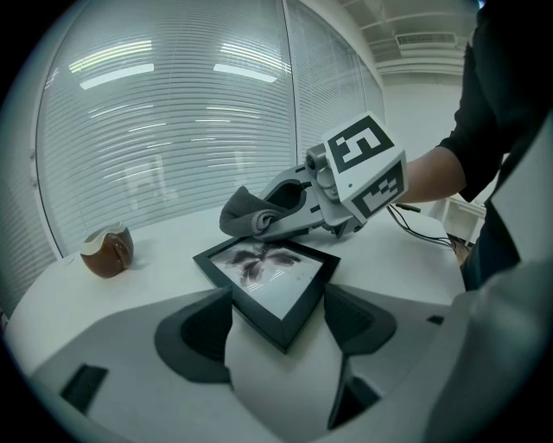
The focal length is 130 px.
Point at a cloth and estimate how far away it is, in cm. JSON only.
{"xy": [246, 215], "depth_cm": 14.8}
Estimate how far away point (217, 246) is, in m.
0.17
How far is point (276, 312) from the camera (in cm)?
9.0
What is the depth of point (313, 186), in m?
0.15
